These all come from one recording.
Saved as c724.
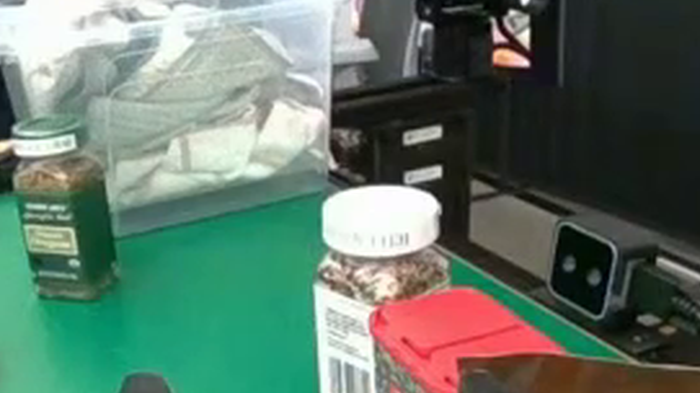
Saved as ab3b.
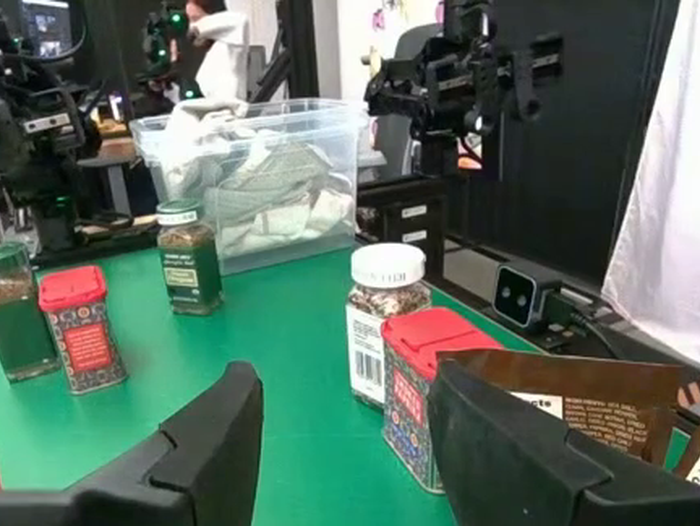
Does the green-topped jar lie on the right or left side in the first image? left
